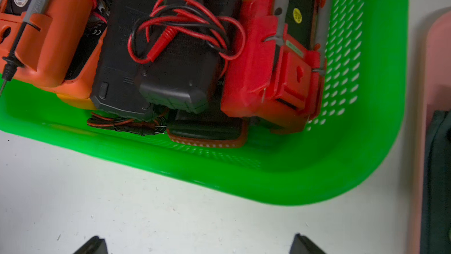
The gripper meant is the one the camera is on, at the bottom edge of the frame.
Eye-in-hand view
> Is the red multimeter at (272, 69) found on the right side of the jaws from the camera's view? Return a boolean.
True
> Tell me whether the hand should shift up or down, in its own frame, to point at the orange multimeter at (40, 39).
Up.
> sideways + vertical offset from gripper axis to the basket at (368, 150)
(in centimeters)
Right: 9.2 cm / up: 3.5 cm.
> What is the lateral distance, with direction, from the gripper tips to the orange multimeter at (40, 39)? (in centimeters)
Left: 13.5 cm.
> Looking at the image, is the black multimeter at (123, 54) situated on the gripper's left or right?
Left.
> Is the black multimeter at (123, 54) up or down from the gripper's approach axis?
Up.
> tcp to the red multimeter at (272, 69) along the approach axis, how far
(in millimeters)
82 mm.
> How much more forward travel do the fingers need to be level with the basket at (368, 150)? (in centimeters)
2.8 cm.
